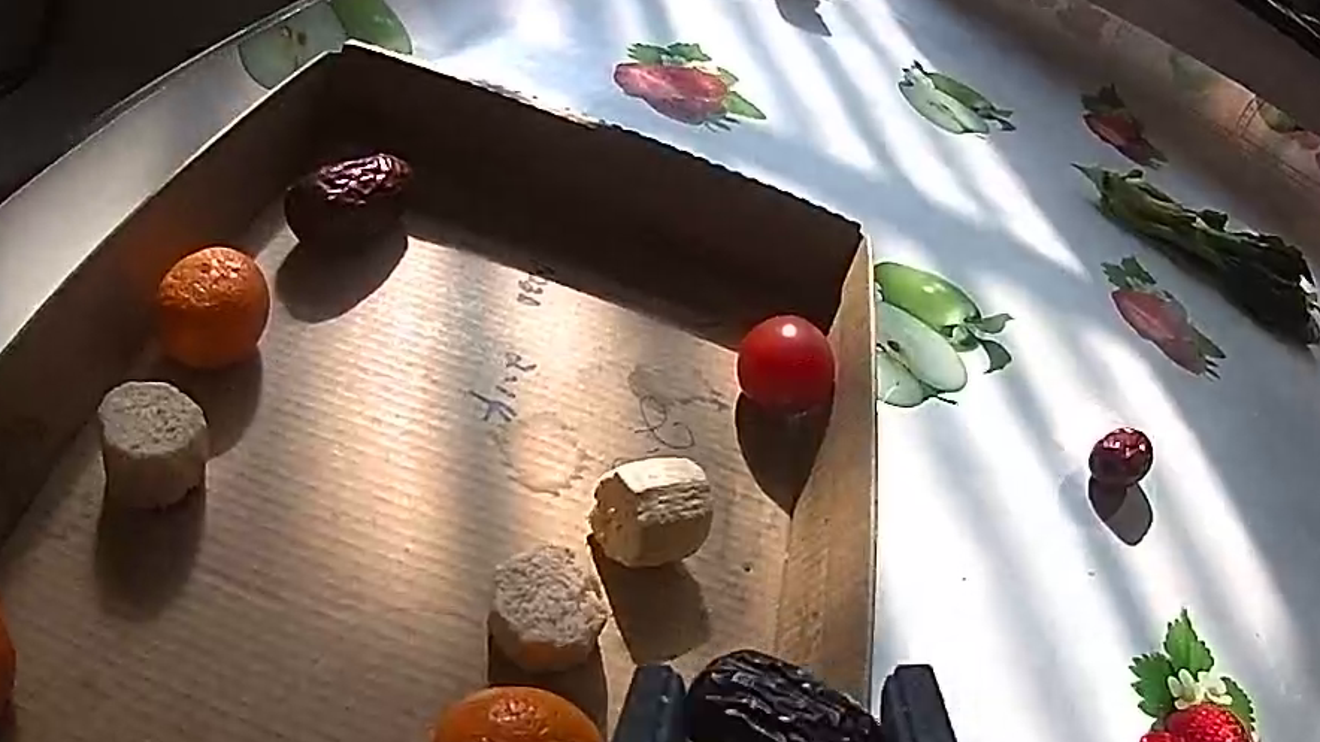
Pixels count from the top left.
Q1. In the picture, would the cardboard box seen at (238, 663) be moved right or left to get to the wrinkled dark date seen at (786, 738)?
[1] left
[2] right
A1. 2

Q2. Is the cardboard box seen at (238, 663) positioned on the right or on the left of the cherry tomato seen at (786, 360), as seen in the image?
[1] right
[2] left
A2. 2

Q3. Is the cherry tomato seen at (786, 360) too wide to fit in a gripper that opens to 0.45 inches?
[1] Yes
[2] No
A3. 1

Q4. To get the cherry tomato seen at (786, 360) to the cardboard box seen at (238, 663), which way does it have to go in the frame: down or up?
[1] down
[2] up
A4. 1

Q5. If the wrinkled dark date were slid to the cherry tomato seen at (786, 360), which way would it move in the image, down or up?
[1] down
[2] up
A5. 2

